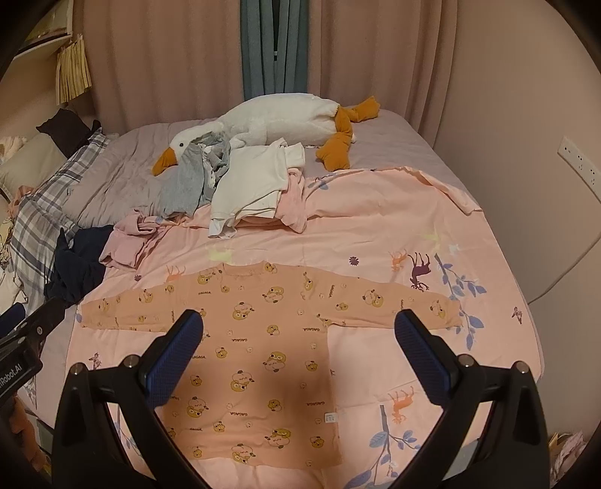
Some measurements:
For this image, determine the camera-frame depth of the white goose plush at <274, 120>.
Somewhere near 0.754 metres.
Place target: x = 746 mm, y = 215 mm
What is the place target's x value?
746 mm
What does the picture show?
A robot gripper faces a bed where an orange long-sleeved top is laid flat on a pink printed sheet, with a pile of clothes and a white goose plush behind it.
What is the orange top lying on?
A pink printed sheet
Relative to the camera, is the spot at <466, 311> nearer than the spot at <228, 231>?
yes
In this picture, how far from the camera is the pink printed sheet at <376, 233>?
0.636 metres from the camera.
